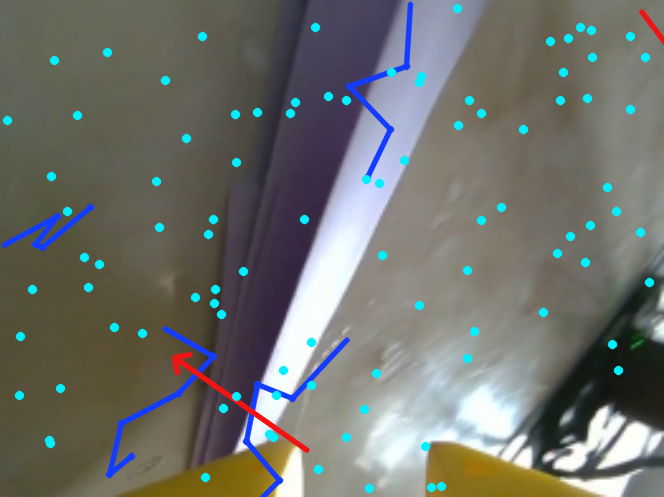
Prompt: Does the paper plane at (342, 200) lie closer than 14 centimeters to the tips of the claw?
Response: Yes.

